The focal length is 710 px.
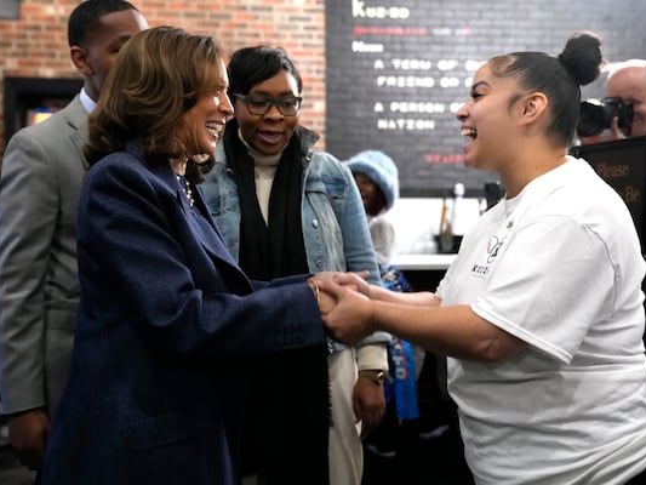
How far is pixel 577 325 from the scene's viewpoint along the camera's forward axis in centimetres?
128

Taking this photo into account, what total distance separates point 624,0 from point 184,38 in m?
5.67

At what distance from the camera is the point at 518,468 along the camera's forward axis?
1.38 metres

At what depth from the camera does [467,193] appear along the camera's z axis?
6.01m

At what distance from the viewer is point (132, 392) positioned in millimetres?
1233

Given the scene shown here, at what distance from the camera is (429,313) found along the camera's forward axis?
1396 millimetres

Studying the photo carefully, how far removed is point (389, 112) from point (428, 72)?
47cm

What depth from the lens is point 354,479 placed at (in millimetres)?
2038

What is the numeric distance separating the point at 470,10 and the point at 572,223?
507 cm

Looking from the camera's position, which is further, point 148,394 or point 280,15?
point 280,15

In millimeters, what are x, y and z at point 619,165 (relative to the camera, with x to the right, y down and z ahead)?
(985, -255, 2348)

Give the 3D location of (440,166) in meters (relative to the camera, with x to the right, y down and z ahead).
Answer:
(1.00, -0.64, 6.00)

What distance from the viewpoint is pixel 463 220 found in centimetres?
596

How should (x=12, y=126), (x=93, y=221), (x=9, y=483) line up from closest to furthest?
(x=93, y=221), (x=9, y=483), (x=12, y=126)

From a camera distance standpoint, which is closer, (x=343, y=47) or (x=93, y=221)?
(x=93, y=221)

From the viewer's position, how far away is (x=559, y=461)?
1352 mm

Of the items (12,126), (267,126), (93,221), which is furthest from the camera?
(12,126)

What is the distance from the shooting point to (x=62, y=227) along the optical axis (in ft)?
5.40

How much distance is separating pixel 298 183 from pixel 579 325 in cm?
103

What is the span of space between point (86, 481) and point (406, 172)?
4969mm

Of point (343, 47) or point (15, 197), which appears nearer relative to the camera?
point (15, 197)

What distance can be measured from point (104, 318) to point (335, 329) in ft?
1.46

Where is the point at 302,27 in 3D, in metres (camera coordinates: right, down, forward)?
(-0.17, -1.79, 5.87)
